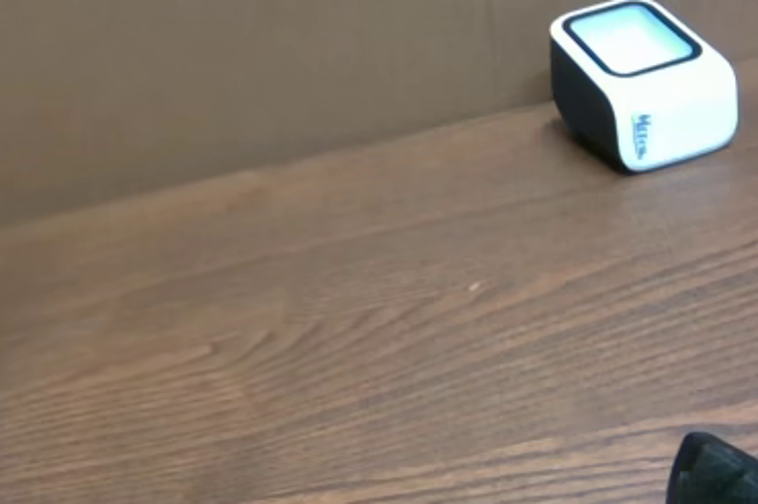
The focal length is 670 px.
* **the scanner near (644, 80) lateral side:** right
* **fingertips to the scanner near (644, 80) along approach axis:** 37.4 centimetres
